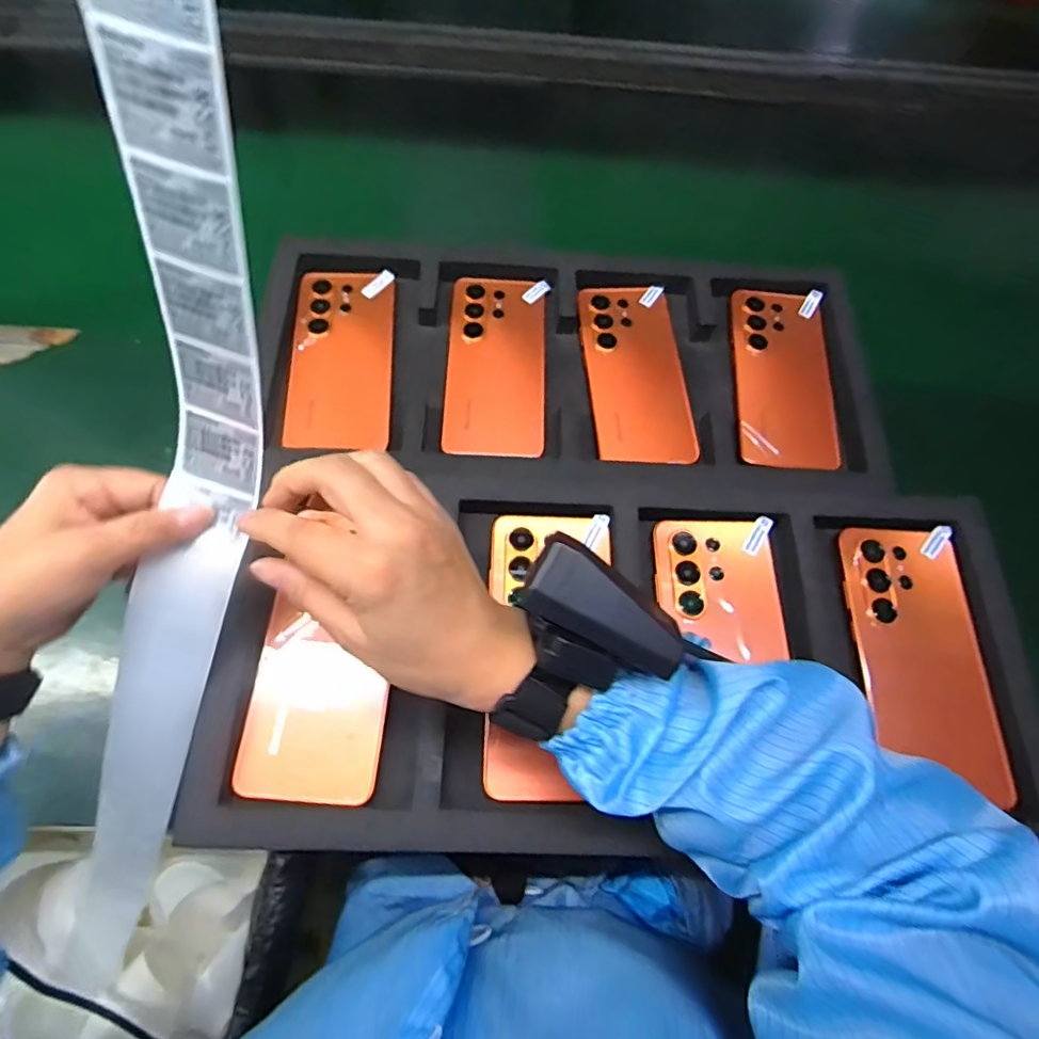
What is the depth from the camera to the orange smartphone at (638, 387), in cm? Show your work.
Edges: (622, 288), (651, 463)
Actual size parallel to the image plane ≈ 14.5 cm
Size in pixels = √((651 − 622)² + (463 − 288)²) = 177 px
Focal length ≈ 600 px
Depth = focal length × actual size ÷ size in pixels = 600 × 14.5 ÷ 177 = 49.2 cm
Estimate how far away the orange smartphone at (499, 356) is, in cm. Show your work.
Edges: (500, 279), (492, 456)
Actual size parallel to the image plane ≈ 14.3 cm
Size in pixels = √((500 − 492)² + (456 − 279)²) = 177 px
Depth = focal length × actual size ÷ size in pixels = 600 × 14.3 ÷ 177 = 48.5 cm
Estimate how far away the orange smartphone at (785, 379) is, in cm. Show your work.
Edges: (778, 292), (791, 469)
Actual size parallel to the image plane ≈ 14.6 cm
Size in pixels = √((791 − 778)² + (469 − 292)²) = 177 px
Depth = focal length × actual size ÷ size in pixels = 600 × 14.6 ÷ 177 = 49.5 cm
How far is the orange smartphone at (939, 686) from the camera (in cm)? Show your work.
Edges: (937, 527), (1009, 811)
Actual size parallel to the image plane ≈ 18.7 cm
Size in pixels = √((1009 − 937)² + (811 − 527)²) = 293 px
Depth = focal length × actual size ÷ size in pixels = 600 × 18.7 ÷ 293 = 38.3 cm
